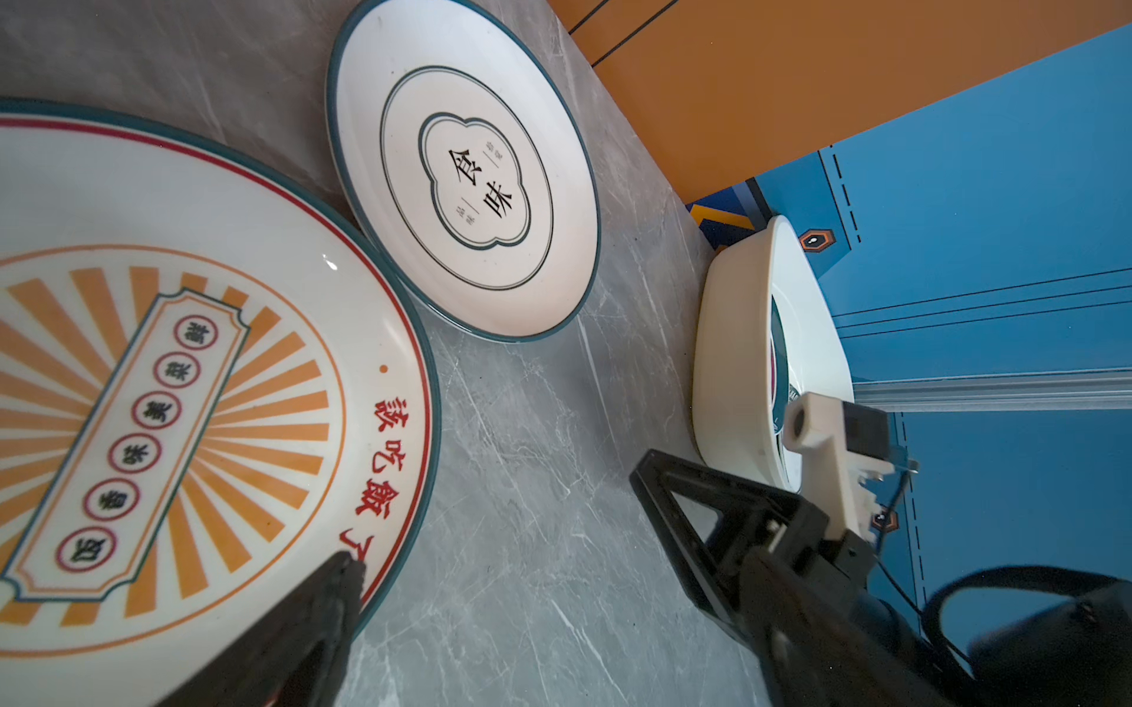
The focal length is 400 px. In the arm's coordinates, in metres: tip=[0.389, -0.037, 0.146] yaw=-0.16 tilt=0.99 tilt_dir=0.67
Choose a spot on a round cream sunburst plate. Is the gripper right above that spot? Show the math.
Round cream sunburst plate: pixel (221, 408)
Spot straight below the gripper: (347, 509)
Offset right in the picture: about -0.048 m
Offset up in the picture: about 0.041 m
Picture right, in the arm's axes = (cos(yaw), sin(yaw)) = (cos(-0.16), sin(-0.16)) = (0.987, -0.159)
Picture up, in the arm's axes = (-sin(yaw), cos(yaw)) = (0.159, 0.987)
Move = offset right * picture right + offset up * picture up = -0.048 * (0.987, -0.159) + 0.041 * (0.159, 0.987) = (-0.041, 0.048) m
New position = tip + move = (0.389, -0.037) + (-0.041, 0.048) = (0.348, 0.011) m
Distance to move = sqrt((-0.041)^2 + 0.048^2) = 0.063 m
Lined up (within 0.02 m)? 0.063 >= 0.02, so no
